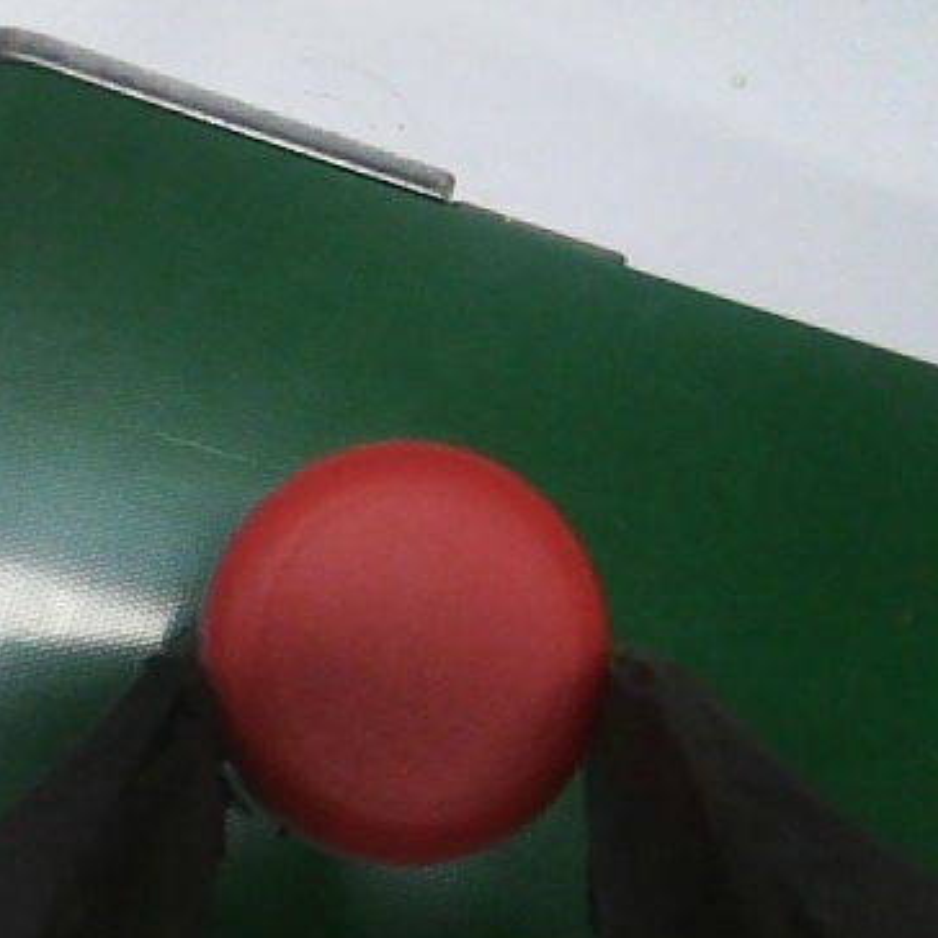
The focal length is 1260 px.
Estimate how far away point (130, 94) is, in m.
0.203
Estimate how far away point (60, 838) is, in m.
0.086
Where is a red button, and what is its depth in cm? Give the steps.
Pixel: (403, 622)
Edge pixels: (350, 452), (467, 850)
Apparent size = √((467 − 350)² + (850 − 452)²) = 415 px
Actual size ≈ 4.1 cm
Distance = focal length × actual size ÷ apparent size = 1260 × 4.1 ÷ 415 = 12.4 cm
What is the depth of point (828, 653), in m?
0.213
